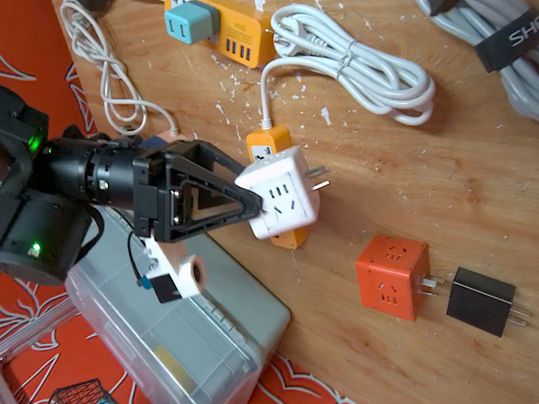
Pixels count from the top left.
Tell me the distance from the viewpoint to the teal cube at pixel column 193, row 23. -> 35.2 cm.
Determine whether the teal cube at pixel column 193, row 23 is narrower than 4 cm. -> No.
